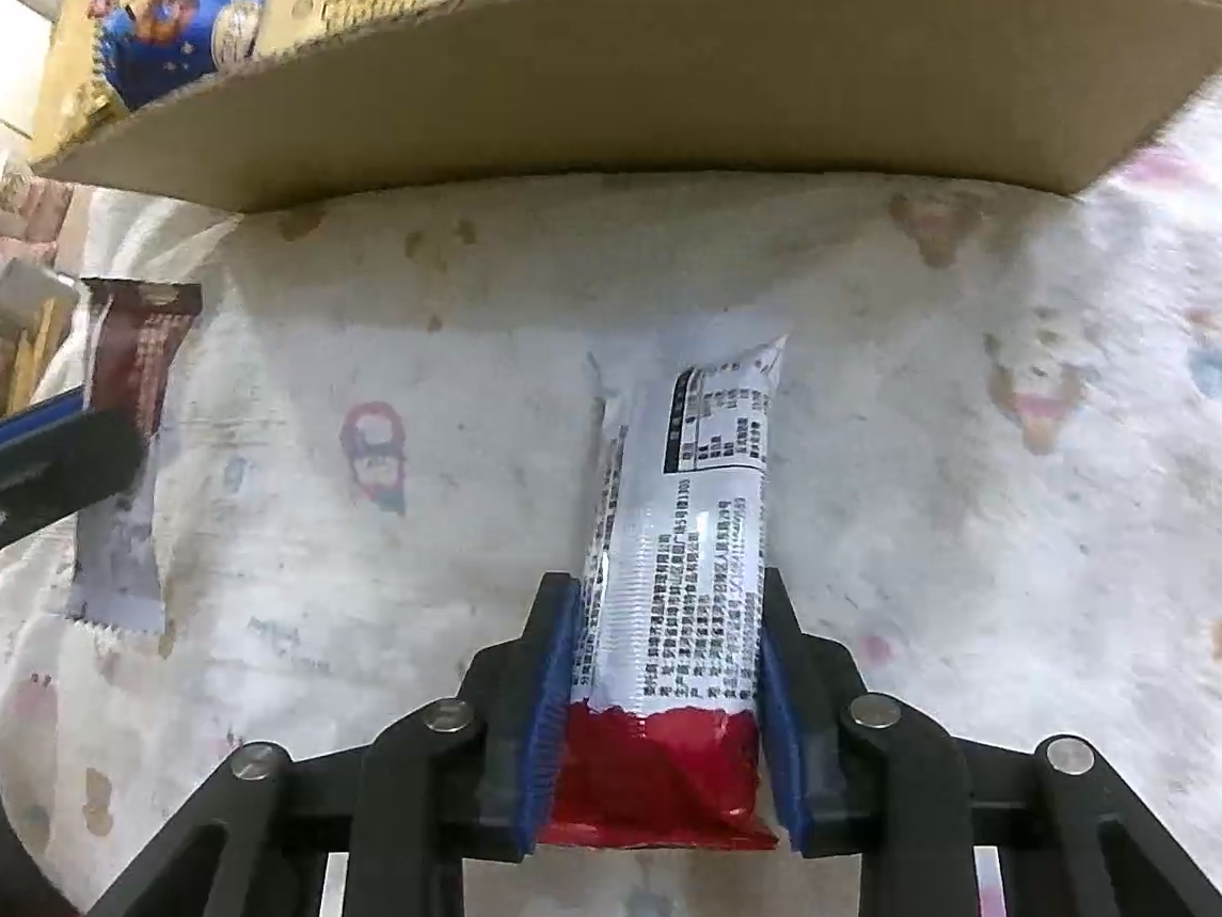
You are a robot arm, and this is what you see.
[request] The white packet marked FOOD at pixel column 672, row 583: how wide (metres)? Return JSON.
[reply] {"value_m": 0.030}
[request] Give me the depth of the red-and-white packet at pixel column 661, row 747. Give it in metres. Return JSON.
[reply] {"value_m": 0.091}
